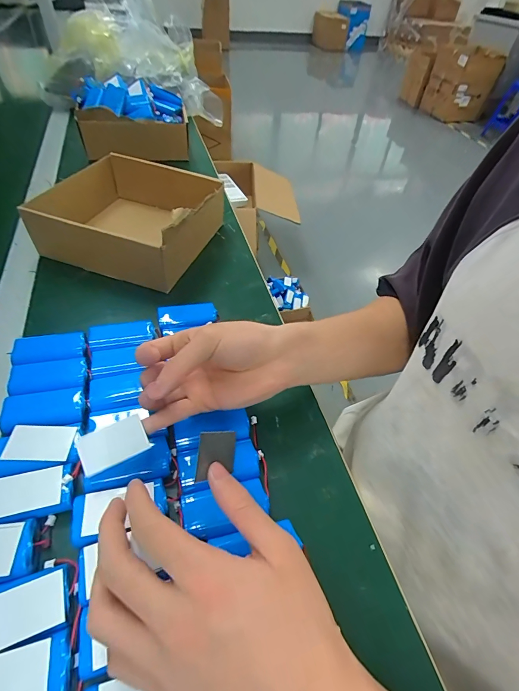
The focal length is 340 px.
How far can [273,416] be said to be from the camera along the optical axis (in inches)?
13.66

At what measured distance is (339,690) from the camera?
0.536 feet

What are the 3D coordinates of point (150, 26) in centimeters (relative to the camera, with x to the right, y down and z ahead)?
(-24.6, -72.3, 77.6)

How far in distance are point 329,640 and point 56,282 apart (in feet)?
1.534

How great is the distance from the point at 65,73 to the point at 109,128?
0.280m

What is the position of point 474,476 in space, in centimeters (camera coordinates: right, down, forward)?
(13.6, 8.3, 21.7)

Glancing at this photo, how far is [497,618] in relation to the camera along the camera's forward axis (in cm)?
22.0

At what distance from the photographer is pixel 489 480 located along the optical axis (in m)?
0.208

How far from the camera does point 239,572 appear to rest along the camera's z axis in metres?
0.179

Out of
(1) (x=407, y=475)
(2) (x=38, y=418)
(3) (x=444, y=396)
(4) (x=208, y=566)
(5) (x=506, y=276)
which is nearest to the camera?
(4) (x=208, y=566)

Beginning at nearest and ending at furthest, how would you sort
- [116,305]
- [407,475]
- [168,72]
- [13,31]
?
[407,475] → [116,305] → [168,72] → [13,31]

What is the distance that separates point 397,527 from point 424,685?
0.095m

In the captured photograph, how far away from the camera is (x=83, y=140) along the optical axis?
67.0cm

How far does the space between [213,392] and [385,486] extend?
166 mm

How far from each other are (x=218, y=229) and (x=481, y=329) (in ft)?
1.447

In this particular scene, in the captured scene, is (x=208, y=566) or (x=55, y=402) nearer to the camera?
(x=208, y=566)

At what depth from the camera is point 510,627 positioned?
8.38 inches

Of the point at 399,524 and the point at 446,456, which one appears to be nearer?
the point at 446,456

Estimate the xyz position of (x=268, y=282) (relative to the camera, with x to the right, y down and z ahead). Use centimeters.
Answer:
(3.7, -27.0, 145.7)

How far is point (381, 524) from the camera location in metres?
0.303

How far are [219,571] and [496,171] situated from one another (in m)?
0.299

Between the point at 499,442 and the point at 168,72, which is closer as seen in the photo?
the point at 499,442

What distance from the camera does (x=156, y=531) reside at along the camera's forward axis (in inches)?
7.57
